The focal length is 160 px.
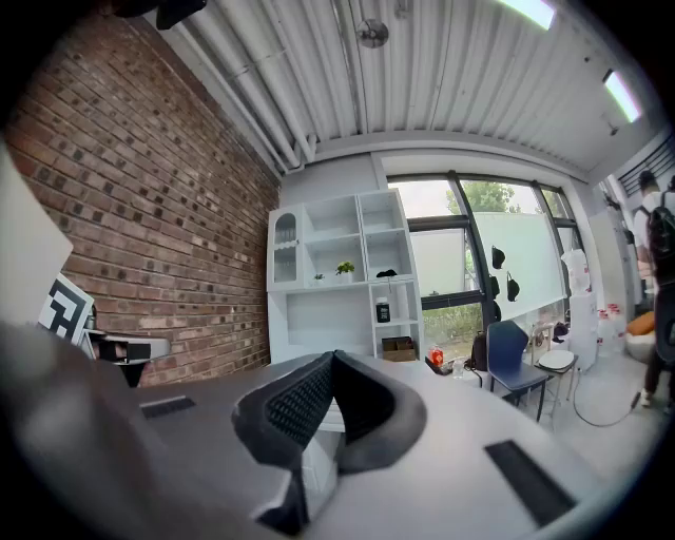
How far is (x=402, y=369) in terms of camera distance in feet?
0.256

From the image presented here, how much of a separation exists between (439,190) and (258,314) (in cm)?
229.3

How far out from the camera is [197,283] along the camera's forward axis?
2.112 ft

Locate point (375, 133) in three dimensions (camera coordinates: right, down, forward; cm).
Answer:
(42.1, -149.7, 136.5)

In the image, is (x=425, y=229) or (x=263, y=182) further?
(x=425, y=229)

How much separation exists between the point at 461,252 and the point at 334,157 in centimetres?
173.4

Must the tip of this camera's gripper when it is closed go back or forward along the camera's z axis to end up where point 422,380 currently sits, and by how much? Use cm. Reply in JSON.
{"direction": "back", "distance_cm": 4.2}

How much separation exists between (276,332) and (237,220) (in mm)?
829

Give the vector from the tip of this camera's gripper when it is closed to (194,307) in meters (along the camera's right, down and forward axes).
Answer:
(-0.676, 0.114, 0.501)

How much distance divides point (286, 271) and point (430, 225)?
147.0 cm

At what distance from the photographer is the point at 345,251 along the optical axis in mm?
1241

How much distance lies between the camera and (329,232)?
4.227 ft

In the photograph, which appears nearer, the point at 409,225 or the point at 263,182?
the point at 263,182

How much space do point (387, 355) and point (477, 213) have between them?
1.886 metres

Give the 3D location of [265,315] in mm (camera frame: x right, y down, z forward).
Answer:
(-564, 341, 1175)

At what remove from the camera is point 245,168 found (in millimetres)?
1008

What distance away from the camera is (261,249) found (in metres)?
1.208

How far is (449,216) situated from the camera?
1.449 meters

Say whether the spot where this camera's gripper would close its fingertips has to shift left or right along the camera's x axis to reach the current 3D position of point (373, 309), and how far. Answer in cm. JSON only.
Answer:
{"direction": "right", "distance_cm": 23.0}

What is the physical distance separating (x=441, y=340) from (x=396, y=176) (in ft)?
6.212

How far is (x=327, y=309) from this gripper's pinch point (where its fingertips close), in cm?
118.8

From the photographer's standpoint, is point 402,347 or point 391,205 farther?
point 391,205

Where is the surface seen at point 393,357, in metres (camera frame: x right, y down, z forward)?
(0.331, 0.489, 0.832)

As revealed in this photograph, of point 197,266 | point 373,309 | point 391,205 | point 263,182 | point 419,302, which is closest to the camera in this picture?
point 197,266

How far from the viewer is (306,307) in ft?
4.275

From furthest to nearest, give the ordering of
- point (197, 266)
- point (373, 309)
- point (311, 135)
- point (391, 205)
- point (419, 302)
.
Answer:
point (311, 135) → point (391, 205) → point (373, 309) → point (419, 302) → point (197, 266)

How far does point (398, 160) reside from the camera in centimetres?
146.0
